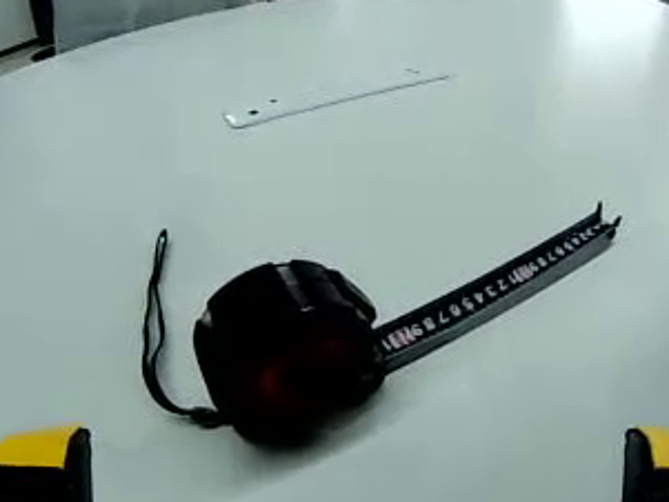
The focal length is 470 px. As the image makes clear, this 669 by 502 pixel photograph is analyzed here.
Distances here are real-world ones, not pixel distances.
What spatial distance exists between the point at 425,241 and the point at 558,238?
0.329ft

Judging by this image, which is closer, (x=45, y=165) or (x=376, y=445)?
(x=376, y=445)

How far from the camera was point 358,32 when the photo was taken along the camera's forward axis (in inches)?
30.12

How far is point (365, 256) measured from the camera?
1.093 ft

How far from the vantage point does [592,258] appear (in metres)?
0.319

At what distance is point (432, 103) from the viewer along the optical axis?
0.525 metres

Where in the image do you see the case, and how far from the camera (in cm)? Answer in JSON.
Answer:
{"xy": [287, 349], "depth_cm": 19.7}

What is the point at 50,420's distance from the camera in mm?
234

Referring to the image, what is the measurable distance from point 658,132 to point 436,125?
301mm

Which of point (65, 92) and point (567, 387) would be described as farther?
point (65, 92)

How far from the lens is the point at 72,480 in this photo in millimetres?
79

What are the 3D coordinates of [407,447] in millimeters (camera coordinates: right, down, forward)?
(35, 102, 225)

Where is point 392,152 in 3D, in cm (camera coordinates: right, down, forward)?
(5.5, -9.5, 44.3)

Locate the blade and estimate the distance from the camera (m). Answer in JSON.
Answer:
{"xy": [498, 285], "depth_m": 0.293}

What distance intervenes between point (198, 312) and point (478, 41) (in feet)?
2.231

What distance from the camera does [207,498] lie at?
206 mm

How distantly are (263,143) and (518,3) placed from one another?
3.121ft

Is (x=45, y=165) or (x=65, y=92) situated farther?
(x=65, y=92)

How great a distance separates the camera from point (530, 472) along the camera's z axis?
0.206 meters
